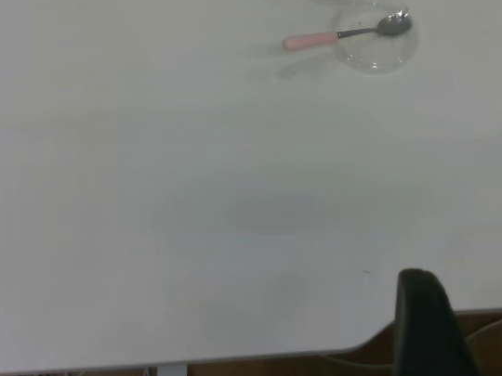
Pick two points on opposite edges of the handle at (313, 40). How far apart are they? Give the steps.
Actual size ≈ 5.7 cm
Edges: (283, 44), (338, 37)
Size in pixels = √((338 - 283)² + (44 - 37)²) = 55 px
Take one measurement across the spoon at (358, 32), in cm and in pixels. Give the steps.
Actual size ≈ 13.2 cm
Edges: (287, 50), (410, 20)
Size in pixels = √((410 - 287)² + (50 - 20)²) = 127 px
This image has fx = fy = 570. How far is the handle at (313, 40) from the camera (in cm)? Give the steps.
Distance from the camera = focal length · actual size / size in pixels = 570 · 5.7 / 55 = 59.1 cm
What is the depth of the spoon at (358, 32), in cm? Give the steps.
Distance from the camera = focal length · actual size / size in pixels = 570 · 13.2 / 127 = 59.2 cm
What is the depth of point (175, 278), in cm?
47.3
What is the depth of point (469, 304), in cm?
47.4
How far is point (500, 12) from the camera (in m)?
0.61
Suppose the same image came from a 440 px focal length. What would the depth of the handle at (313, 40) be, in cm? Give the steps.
Distance from the camera = focal length · actual size / size in pixels = 440 · 5.7 / 55 = 45.6 cm
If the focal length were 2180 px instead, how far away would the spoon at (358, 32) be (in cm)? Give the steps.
Distance from the camera = focal length · actual size / size in pixels = 2180 · 13.2 / 127 = 226.6 cm
